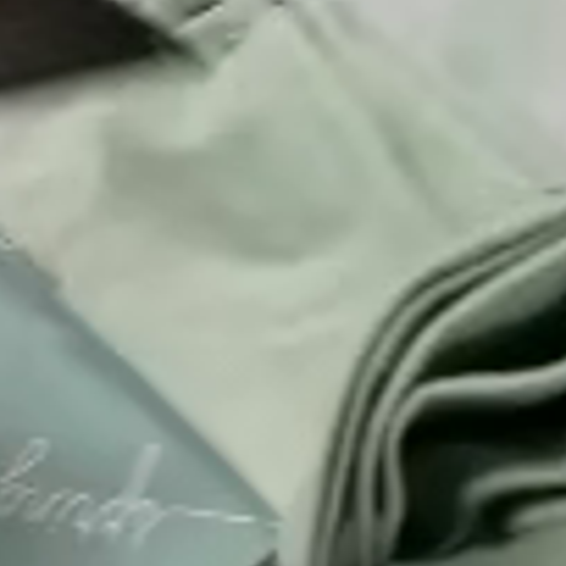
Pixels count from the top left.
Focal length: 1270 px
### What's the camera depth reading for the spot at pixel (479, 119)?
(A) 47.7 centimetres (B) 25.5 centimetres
(A)

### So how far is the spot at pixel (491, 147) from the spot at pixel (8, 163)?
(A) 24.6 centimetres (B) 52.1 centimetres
(A)

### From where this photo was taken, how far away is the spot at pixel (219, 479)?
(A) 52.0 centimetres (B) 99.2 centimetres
(A)

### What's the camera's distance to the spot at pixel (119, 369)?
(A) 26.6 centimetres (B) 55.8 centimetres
(B)

